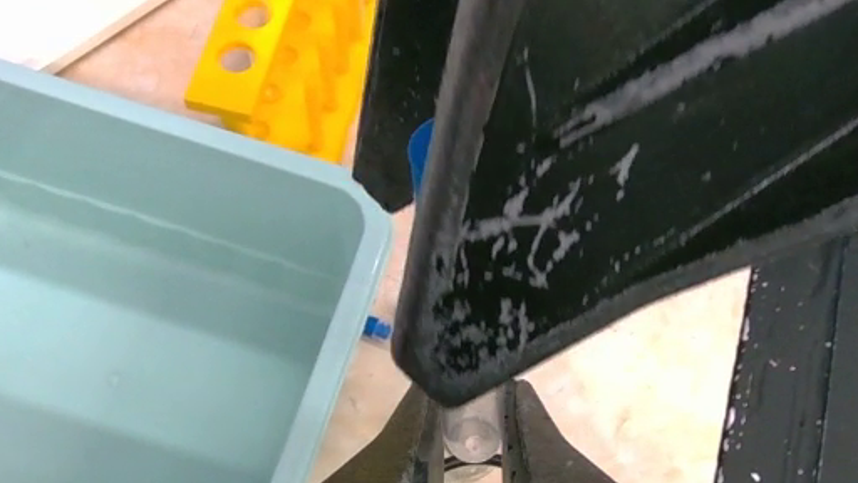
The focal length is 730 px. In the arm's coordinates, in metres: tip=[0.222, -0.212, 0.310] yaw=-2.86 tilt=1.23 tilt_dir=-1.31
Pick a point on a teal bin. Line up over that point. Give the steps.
Teal bin: pixel (64, 275)
Going straight down, the gripper lands at: (474, 399)
Error right in the picture ≈ -0.243 m
Error up in the picture ≈ 0.140 m
Picture right, in the arm's axes = (cos(yaw), sin(yaw)) = (cos(-2.86), sin(-2.86)) = (-0.961, -0.278)
Picture up, in the arm's axes = (-sin(yaw), cos(yaw)) = (0.278, -0.961)
Move = error right × picture right + error up × picture up = -0.243 × (-0.961, -0.278) + 0.140 × (0.278, -0.961) = (0.272, -0.067) m
New position = tip + move = (0.222, -0.212) + (0.272, -0.067) = (0.494, -0.279) m
Length of the move = √(0.272² + (-0.067)²) = 0.280 m
Already lined up (within 0.02 m)? 0.280 ≥ 0.02, so no
